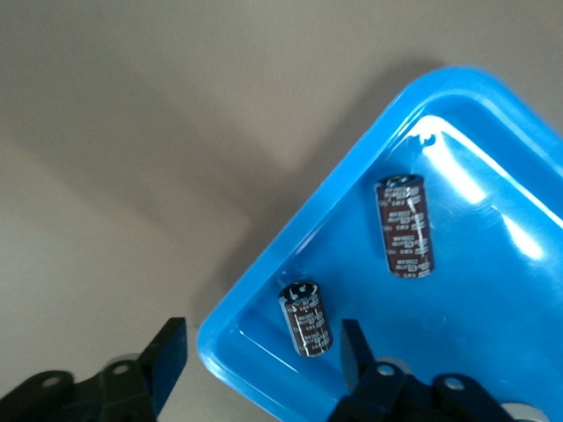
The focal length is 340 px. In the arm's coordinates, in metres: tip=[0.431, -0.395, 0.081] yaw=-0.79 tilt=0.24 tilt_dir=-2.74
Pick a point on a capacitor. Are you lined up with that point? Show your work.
Capacitor: pixel (302, 305)
Spot straight below the gripper: (277, 278)
Gap right in the image: about 0.017 m
Gap up in the image: about -0.018 m
Image right, in the arm's axes = (cos(yaw), sin(yaw)) = (cos(-0.79), sin(-0.79)) = (0.704, -0.710)
Image up, in the arm's axes = (-sin(yaw), cos(yaw)) = (0.710, 0.704)
Move = gap right * image right + gap up * image up = 0.017 * (0.704, -0.710) + (-0.018) * (0.710, 0.704) = (-0.001, -0.025) m
Target = tip + move = (0.431, -0.395) + (-0.001, -0.025) = (0.430, -0.420) m
Length of the move = sqrt((-0.001)^2 + (-0.025)^2) = 0.025 m
Lined up (within 0.02 m)? 0.025 >= 0.02, so no
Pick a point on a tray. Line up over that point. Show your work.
Tray: pixel (481, 318)
Spot straight below the gripper: (277, 278)
Gap right in the image: about 0.147 m
Gap up in the image: about -0.041 m
Image right, in the arm's axes = (cos(yaw), sin(yaw)) = (cos(-0.79), sin(-0.79)) = (0.704, -0.710)
Image up, in the arm's axes = (-sin(yaw), cos(yaw)) = (0.710, 0.704)
Move = gap right * image right + gap up * image up = 0.147 * (0.704, -0.710) + (-0.041) * (0.710, 0.704) = (0.074, -0.133) m
Target = tip + move = (0.431, -0.395) + (0.074, -0.133) = (0.505, -0.528) m
Length of the move = sqrt(0.074^2 + (-0.133)^2) = 0.152 m
Lined up to begin with (within 0.02 m)? 0.152 >= 0.02, so no
